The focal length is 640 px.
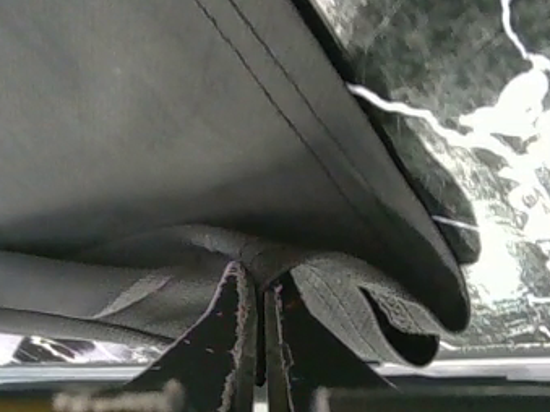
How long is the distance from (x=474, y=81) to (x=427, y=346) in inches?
3.94

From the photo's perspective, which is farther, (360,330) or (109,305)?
(109,305)

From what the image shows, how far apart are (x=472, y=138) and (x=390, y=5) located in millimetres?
35

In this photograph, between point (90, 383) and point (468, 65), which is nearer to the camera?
point (468, 65)

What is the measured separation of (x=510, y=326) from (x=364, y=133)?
0.275 feet

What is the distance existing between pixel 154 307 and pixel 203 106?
0.087 metres

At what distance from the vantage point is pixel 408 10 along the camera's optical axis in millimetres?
110

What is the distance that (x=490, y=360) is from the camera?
0.203 metres

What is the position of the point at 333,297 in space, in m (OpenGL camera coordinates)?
(0.016, -0.025, -0.174)

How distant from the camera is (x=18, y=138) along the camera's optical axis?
0.184 m

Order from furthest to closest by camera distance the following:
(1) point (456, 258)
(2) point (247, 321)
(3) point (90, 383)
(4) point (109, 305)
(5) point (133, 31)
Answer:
(3) point (90, 383)
(4) point (109, 305)
(1) point (456, 258)
(5) point (133, 31)
(2) point (247, 321)

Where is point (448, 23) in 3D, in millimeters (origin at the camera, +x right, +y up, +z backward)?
(30, 32, -110)

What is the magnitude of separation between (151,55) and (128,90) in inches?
0.58

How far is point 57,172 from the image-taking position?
0.192 meters

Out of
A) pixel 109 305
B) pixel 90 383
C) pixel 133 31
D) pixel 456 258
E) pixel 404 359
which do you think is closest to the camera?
pixel 133 31

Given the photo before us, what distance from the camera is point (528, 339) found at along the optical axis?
0.611ft

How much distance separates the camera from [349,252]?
169 millimetres

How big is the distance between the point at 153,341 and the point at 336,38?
0.463 ft

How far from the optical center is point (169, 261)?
20.0 centimetres

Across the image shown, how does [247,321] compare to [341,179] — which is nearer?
[247,321]

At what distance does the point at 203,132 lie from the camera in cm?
15.4

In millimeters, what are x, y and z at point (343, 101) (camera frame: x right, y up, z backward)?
(14, 22, -131)

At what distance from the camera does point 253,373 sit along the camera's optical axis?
0.280 ft
